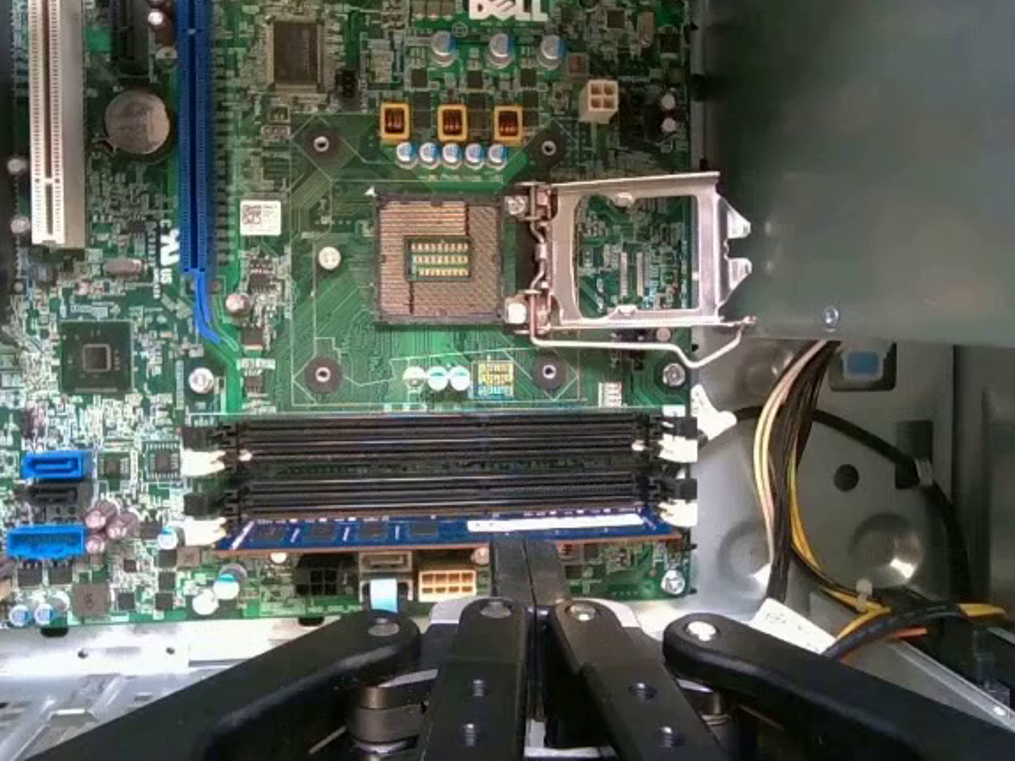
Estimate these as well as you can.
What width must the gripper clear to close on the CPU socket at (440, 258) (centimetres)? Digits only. 4.0
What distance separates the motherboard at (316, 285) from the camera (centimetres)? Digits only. 22.7
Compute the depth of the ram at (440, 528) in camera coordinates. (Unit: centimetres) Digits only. 21.1
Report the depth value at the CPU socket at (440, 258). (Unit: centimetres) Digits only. 22.9
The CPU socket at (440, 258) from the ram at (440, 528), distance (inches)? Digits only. 3.4
